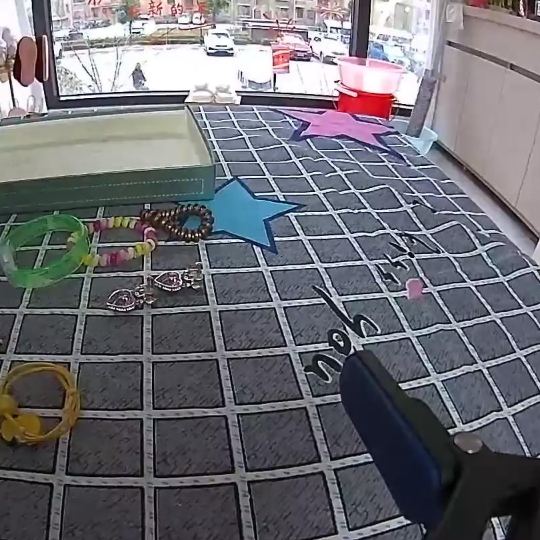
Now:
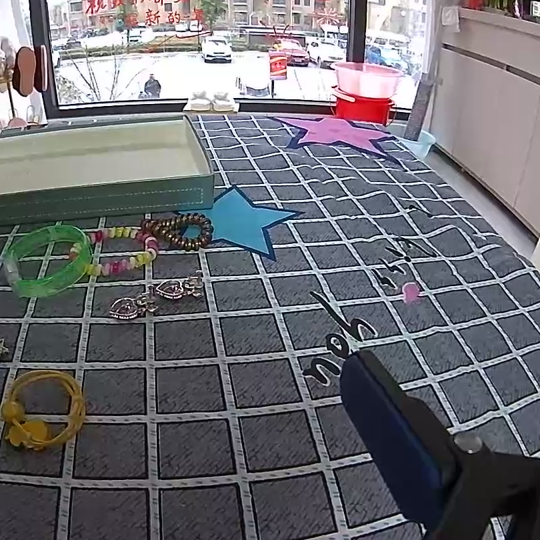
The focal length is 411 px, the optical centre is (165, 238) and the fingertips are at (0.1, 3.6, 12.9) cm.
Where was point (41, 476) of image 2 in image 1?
[34, 472]
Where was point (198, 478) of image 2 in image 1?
[195, 476]
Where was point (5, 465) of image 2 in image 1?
out of view
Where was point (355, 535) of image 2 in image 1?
[355, 538]
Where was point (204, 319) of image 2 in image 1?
[203, 312]
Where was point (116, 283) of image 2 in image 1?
[114, 273]
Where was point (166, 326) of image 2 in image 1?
[164, 318]
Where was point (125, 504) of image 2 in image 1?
[120, 502]
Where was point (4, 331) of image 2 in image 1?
out of view
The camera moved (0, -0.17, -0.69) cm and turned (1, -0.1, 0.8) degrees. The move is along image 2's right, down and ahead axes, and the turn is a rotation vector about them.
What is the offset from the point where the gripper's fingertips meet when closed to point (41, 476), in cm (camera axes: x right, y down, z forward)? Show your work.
Match in image 1: (34, 472)
Lens distortion: too large to triangulate
Estimated depth ≈ 17.4 cm
Right of the camera ≈ -6.2 cm
Down from the camera ≈ 11.9 cm
From the fingertips = (right, down, depth) − fingertips = (-6.2, 11.9, 17.4) − (0.1, 3.6, 12.9) = (-6.3, 8.3, 4.5) cm
Between the fingers? no
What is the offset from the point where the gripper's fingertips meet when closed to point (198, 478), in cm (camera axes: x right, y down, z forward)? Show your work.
Match in image 1: (195, 476)
Lens distortion: too large to triangulate
Estimated depth ≈ 17.3 cm
Right of the camera ≈ 1.6 cm
Down from the camera ≈ 11.5 cm
From the fingertips = (right, down, depth) − fingertips = (1.6, 11.5, 17.3) − (0.1, 3.6, 12.9) = (1.5, 7.9, 4.4) cm
Between the fingers? no
